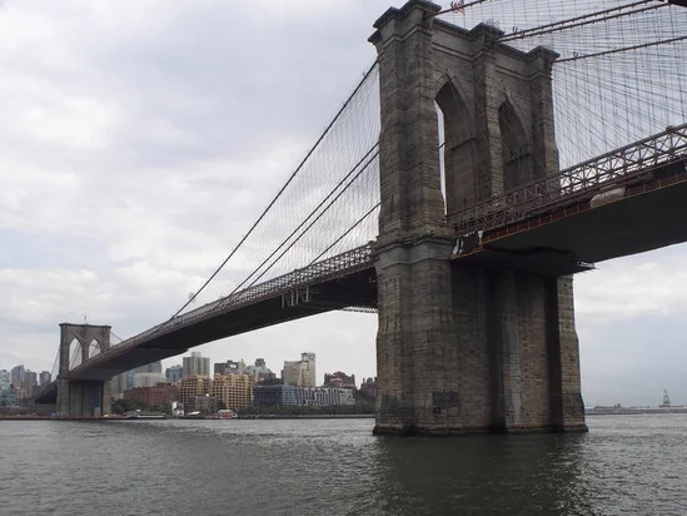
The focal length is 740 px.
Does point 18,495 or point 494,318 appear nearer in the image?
point 18,495

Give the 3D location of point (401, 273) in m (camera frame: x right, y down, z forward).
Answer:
(3.45, 0.93, 44.15)

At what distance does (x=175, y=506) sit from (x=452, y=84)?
3716 centimetres

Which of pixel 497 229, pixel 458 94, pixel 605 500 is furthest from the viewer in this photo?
pixel 458 94

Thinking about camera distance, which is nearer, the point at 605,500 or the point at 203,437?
the point at 605,500

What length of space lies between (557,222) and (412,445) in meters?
13.3

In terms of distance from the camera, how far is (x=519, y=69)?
52.7m

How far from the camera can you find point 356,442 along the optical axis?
142ft

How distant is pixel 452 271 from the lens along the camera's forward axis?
146 feet

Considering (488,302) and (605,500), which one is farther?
(488,302)

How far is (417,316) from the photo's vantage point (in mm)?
43372

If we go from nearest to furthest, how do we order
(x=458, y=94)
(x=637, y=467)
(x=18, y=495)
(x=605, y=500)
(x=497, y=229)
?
(x=605, y=500)
(x=18, y=495)
(x=637, y=467)
(x=497, y=229)
(x=458, y=94)

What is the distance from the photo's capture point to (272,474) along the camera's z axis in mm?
25702

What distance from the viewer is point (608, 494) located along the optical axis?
1951cm

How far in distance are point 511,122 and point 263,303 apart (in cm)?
2707

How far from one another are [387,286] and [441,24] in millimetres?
18110

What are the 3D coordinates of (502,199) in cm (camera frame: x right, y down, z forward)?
(971, -356, 4494)

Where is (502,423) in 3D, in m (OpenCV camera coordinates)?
(9.65, 10.05, 44.75)

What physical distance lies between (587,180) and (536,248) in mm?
7906

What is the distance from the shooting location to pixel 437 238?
4347cm

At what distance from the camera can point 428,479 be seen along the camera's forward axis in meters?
22.9

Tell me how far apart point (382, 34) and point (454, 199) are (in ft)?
39.2

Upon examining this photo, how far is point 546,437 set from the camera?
41813 mm
